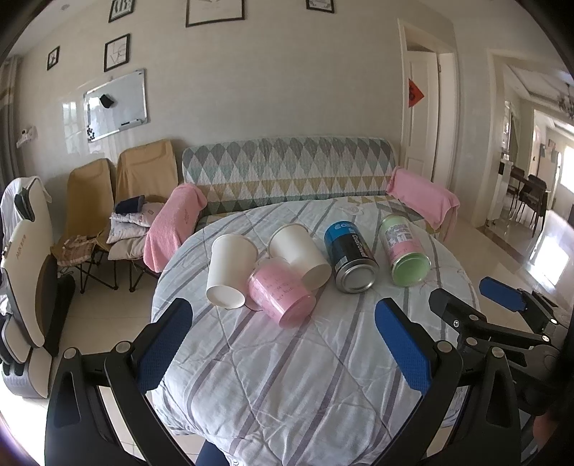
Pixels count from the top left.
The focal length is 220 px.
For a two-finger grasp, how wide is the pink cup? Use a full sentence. The width of the pink cup is 58mm.
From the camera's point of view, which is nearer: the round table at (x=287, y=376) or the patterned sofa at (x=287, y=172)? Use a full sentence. From the camera's viewpoint, the closer of the round table and the patterned sofa is the round table.
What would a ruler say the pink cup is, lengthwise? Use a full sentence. The maximum extent of the pink cup is roughly 84mm.
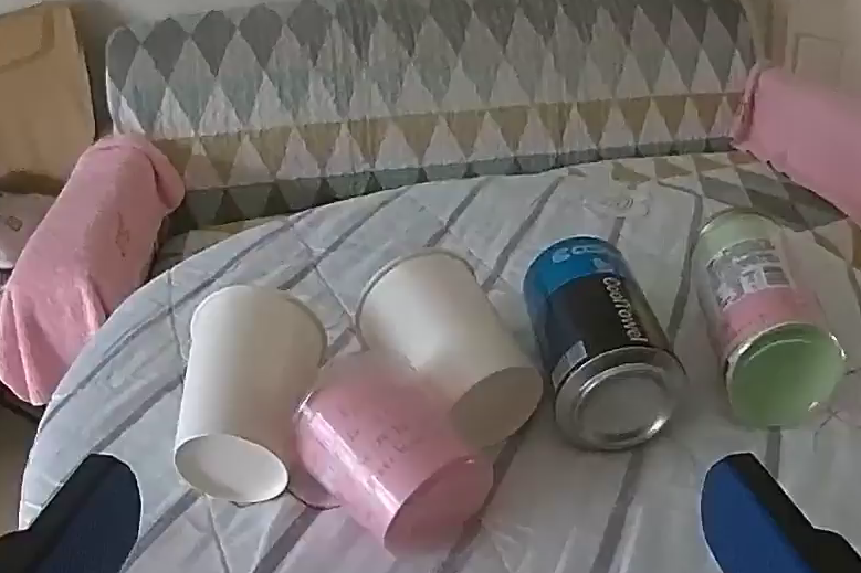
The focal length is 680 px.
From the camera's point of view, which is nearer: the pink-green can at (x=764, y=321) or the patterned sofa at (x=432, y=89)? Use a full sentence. From the camera's viewpoint, the closer of the pink-green can at (x=764, y=321) and the patterned sofa is the pink-green can.
